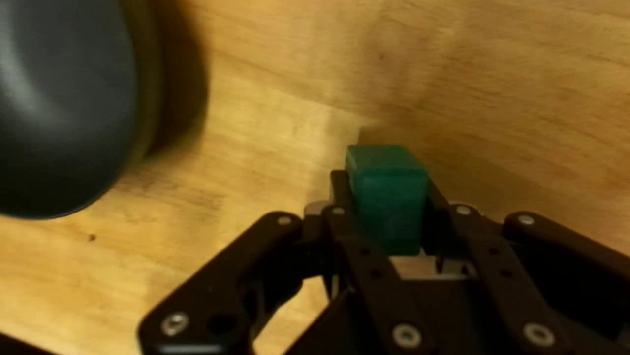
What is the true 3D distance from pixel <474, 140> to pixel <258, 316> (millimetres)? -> Estimated: 148 millimetres.
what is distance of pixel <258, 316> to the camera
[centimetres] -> It's roughly 10.2 centimetres from the lens.
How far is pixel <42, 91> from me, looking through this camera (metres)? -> 0.242 metres, roughly.
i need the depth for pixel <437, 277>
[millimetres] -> 96 millimetres or so.
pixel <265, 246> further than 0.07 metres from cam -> yes
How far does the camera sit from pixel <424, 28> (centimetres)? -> Pixel <424, 28> sits about 18.2 centimetres away.
